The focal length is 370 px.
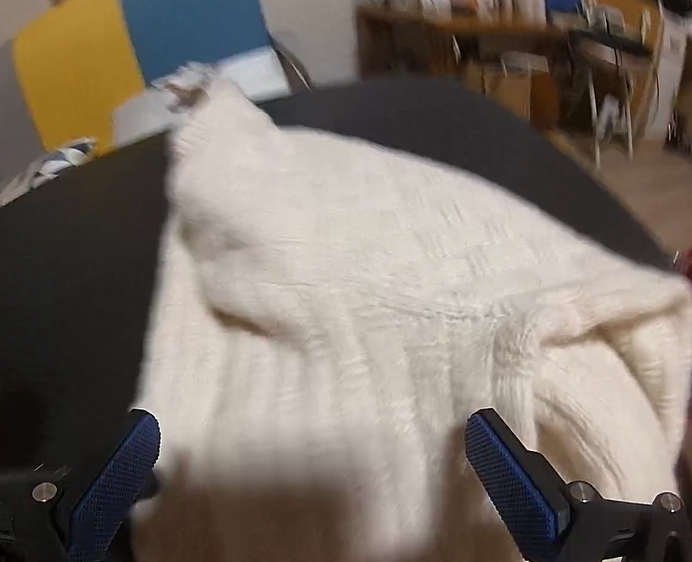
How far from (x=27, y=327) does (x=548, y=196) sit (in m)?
0.448

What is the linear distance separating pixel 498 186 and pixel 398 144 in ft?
0.343

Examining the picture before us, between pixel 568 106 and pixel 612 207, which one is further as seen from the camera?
pixel 568 106

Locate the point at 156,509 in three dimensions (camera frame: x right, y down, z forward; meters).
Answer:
(-0.084, 0.103, 0.127)

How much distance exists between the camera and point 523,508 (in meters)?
0.068

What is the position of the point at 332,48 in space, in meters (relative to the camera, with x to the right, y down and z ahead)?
(-0.028, -0.861, 1.172)

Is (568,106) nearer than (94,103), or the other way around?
(94,103)

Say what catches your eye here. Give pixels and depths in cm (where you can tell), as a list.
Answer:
- cluttered desk (527, 44): 91.9 cm
- sweater (374, 297)

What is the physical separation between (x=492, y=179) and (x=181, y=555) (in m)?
0.326

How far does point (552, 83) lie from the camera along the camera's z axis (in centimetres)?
95.4

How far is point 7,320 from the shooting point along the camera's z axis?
9.08 inches

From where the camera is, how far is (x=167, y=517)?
12.4 centimetres

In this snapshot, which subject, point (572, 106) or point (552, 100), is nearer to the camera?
point (552, 100)

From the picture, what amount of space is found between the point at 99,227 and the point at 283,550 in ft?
1.080

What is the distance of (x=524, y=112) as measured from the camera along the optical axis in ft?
3.277

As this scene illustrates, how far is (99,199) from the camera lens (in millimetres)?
338

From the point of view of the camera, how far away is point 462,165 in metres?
0.300

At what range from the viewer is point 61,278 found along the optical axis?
256mm
